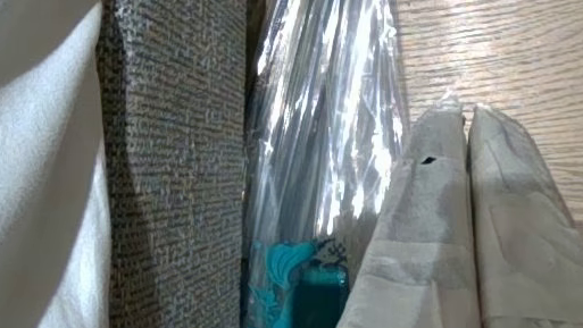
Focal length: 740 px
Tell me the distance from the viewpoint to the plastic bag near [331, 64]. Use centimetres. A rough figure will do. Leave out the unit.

56

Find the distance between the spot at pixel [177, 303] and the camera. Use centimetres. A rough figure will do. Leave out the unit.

35

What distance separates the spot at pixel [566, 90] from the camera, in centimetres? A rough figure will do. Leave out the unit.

57

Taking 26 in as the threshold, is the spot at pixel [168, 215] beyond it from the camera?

no

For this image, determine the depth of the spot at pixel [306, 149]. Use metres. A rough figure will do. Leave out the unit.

0.54

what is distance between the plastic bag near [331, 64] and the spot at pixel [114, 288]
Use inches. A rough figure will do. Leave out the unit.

12

